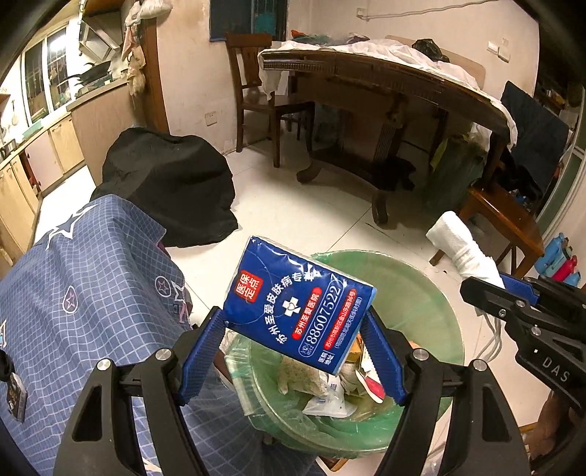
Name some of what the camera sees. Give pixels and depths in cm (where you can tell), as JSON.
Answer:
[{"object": "dark wooden table", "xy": [385, 84], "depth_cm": 42.3}, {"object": "blue checked cloth", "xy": [84, 293]}, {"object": "green-lined trash bin", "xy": [435, 304], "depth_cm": 24.1}, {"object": "blue tissue pack", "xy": [298, 305], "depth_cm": 10.5}]

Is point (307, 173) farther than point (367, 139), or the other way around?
point (307, 173)

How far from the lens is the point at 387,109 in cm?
58.3

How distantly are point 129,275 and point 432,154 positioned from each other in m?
1.750

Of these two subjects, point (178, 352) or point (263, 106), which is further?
point (263, 106)

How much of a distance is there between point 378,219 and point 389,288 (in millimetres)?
812

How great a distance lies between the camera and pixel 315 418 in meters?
0.240

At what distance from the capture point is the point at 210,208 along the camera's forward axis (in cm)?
102.2

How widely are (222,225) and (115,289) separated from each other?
819 mm

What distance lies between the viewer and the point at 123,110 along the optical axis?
3.085 ft

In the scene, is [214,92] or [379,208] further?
[214,92]

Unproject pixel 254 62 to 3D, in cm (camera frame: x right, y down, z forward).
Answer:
(-26.5, -132.6, 116.4)

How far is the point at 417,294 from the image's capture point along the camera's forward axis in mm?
264

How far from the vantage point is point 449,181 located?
1045 mm

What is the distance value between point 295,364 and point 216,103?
158.7cm

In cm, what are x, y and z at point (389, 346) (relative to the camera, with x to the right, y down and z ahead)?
(3.9, 3.9, 7.8)

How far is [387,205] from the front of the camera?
116.6cm

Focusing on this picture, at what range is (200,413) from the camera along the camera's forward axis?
14.0cm
